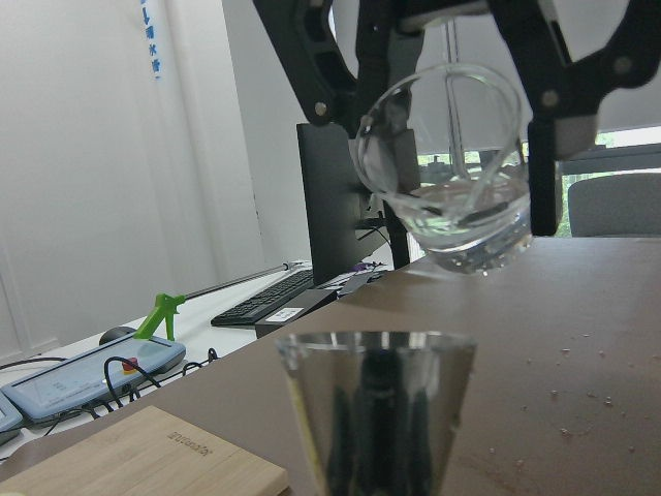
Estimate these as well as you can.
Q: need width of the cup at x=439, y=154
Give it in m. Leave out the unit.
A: 0.055
